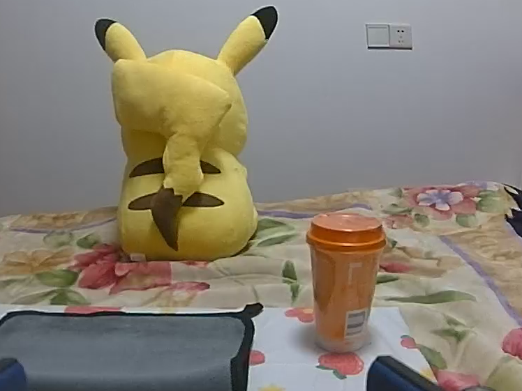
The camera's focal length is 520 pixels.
- Which direction should a lid resting on the yellow Pikachu plush be shifted in the image to cover the orange cup instead, right or left? Return JSON.
- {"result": "right"}
- Turned upside down by a half turn, would the image show the orange cup in its left half? Return JSON.
- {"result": "yes"}
- Subtracting the camera distance of the yellow Pikachu plush from that of the orange cup, is the result positive or negative? Return JSON.
- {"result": "negative"}
- Someone ordered these by distance from the lens, farthest first: the orange cup, then the yellow Pikachu plush. Is that wrong or correct? Return JSON.
- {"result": "wrong"}
